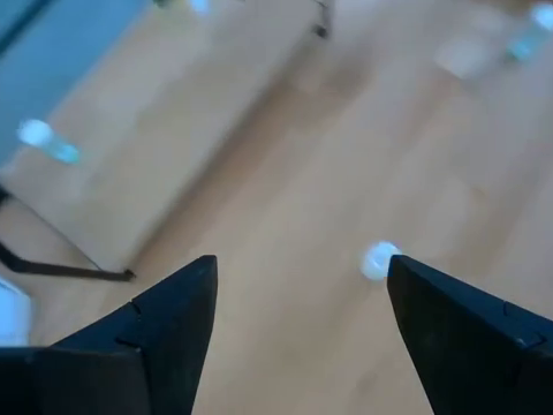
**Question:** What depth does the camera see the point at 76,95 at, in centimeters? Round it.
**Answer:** 45 cm

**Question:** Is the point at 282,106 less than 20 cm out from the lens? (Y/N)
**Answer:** N

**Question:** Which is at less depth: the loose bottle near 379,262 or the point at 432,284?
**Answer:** the point at 432,284

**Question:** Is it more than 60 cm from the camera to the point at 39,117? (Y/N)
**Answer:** Y

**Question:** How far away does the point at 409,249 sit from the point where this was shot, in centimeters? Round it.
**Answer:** 42 cm

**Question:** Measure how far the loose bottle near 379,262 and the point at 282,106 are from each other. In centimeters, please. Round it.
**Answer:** 23 cm

